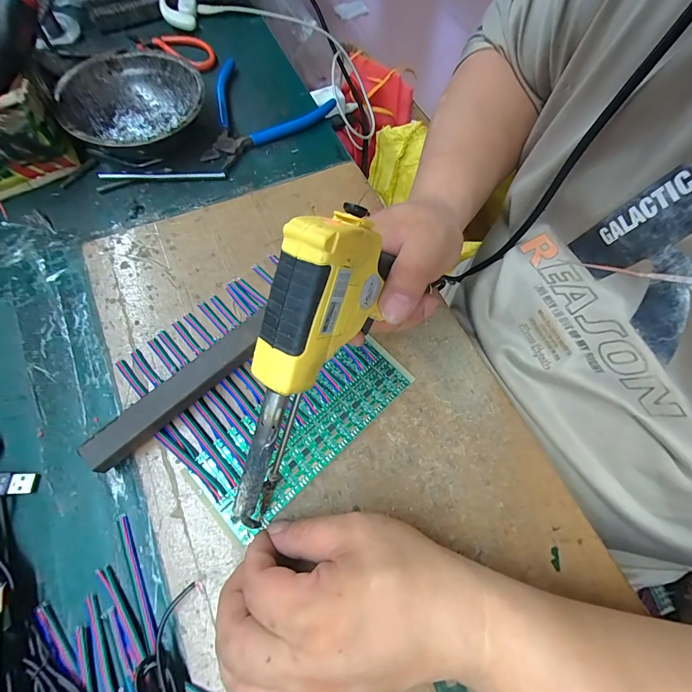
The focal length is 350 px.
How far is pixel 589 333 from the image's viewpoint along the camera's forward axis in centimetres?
23.1

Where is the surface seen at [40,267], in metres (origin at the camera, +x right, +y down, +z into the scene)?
(-0.254, -0.065, 0.288)

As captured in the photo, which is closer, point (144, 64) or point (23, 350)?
point (23, 350)

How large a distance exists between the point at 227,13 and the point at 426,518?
0.583m

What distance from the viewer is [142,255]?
0.297 m

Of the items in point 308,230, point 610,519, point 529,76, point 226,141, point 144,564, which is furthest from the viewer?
point 226,141

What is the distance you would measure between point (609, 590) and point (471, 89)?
39.2cm

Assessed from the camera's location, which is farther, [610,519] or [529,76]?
[529,76]

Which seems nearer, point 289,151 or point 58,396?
point 58,396

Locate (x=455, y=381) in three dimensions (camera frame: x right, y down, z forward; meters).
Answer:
(0.085, 0.027, 0.271)

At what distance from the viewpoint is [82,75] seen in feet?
1.069

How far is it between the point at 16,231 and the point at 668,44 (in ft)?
1.510

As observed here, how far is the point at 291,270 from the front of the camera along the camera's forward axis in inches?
6.12

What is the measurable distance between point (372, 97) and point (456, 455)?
2.735 feet

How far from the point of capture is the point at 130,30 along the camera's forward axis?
0.405 metres

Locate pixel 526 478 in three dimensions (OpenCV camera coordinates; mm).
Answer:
(128, 94, 245)

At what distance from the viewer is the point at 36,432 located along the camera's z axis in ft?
0.795

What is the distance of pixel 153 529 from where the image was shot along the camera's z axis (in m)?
0.224

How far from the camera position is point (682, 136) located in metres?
0.174

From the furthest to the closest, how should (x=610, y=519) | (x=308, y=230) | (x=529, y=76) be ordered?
(x=529, y=76) → (x=610, y=519) → (x=308, y=230)

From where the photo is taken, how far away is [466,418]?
0.260 meters

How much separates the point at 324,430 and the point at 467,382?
11.7 centimetres

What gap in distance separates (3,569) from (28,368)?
0.432 feet
